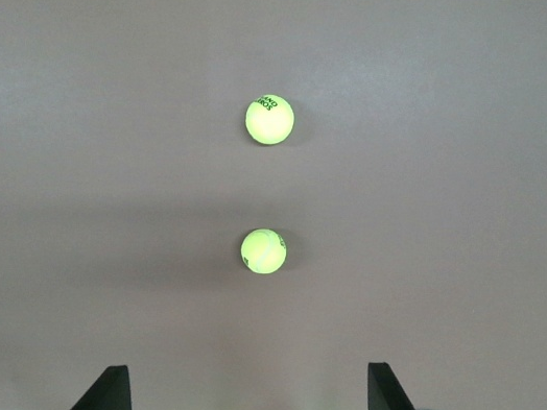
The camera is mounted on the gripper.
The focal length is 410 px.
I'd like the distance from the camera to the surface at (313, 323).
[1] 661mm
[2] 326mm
1
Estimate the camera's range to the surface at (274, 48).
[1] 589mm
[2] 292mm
1
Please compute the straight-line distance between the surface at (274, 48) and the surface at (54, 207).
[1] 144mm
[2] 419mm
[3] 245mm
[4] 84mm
2
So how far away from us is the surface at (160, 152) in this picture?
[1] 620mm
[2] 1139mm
1
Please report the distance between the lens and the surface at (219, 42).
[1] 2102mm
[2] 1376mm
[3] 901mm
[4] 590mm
4
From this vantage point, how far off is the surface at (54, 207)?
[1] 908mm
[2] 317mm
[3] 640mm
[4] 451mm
3
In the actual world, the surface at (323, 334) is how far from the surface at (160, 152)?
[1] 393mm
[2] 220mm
1
